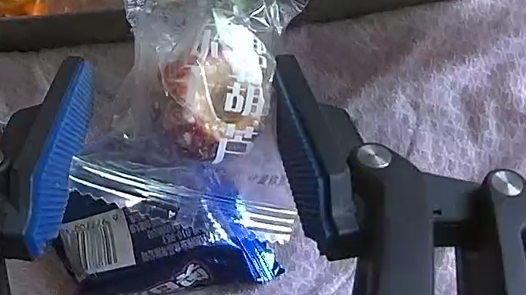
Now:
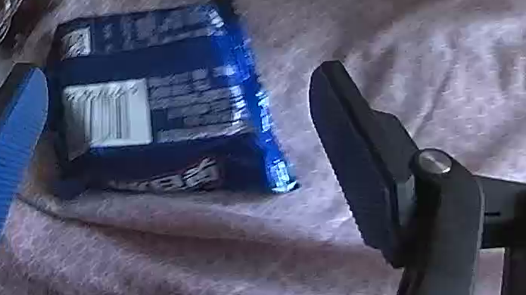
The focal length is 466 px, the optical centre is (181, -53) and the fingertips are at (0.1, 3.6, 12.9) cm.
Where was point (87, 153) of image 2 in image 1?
[87, 279]
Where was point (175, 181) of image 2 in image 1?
[171, 285]
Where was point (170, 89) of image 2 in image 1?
[146, 211]
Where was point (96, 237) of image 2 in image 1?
out of view
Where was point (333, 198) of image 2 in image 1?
[316, 278]
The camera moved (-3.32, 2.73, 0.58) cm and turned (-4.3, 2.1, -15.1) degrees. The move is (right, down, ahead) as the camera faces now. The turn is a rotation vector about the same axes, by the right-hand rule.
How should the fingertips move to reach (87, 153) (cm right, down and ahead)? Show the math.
Match in image 1: (87, 279)
Lens distortion: too large to triangulate
Depth by eye ≈ 11.7 cm
Right of the camera ≈ -2.6 cm
Down from the camera ≈ 5.7 cm
From the fingertips = (right, down, depth) - fingertips = (-2.6, 5.7, 11.7) - (0.1, 3.6, 12.9) = (-2.7, 2.1, -1.2) cm
If I closed now, would that point be between the fingertips? maybe
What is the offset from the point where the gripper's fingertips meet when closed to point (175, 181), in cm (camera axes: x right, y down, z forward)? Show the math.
Match in image 1: (171, 285)
Lens distortion: too large to triangulate
Depth by eye ≈ 12.1 cm
Right of the camera ≈ -0.2 cm
Down from the camera ≈ 6.7 cm
From the fingertips = (right, down, depth) - fingertips = (-0.2, 6.7, 12.1) - (0.1, 3.6, 12.9) = (-0.3, 3.1, -0.8) cm
If I closed now, would that point be between the fingertips? no
